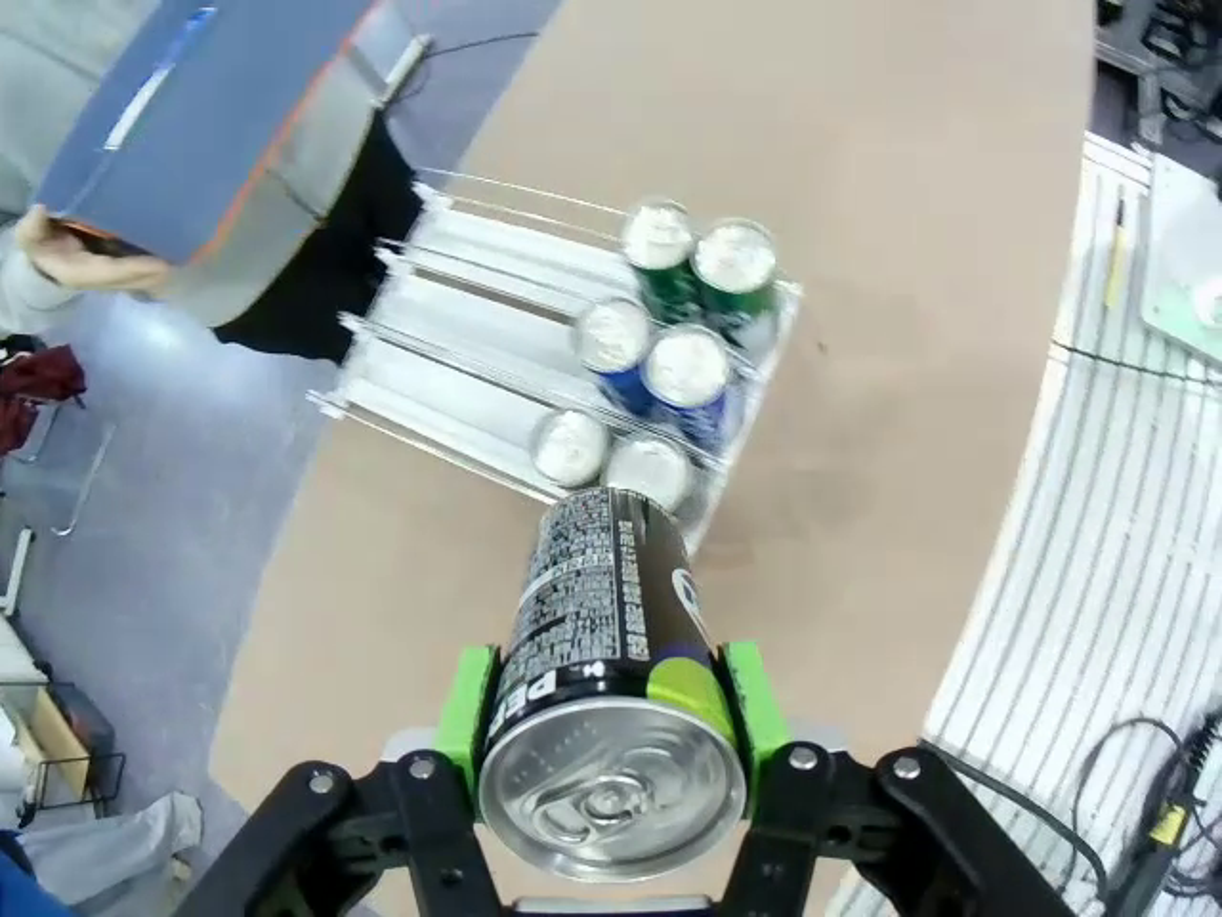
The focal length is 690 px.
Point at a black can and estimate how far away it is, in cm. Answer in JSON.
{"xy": [613, 778], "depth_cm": 10.9}
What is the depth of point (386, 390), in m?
0.62
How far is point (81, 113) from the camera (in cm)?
37.6
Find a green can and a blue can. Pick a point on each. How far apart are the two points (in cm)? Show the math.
Green can: at (655, 239), depth ~ 42.8 cm
Blue can: at (613, 333), depth ~ 42.1 cm
Difference in the image plane ~ 6.9 cm
Depth difference = 42.8 - 42.1 = 0.7 cm
Straight-line distance = sqrt(difference in the image plane**2 + depth difference**2) = sqrt(6.9**2 + 0.7**2) = 6.9 cm
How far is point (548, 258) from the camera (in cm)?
60.0
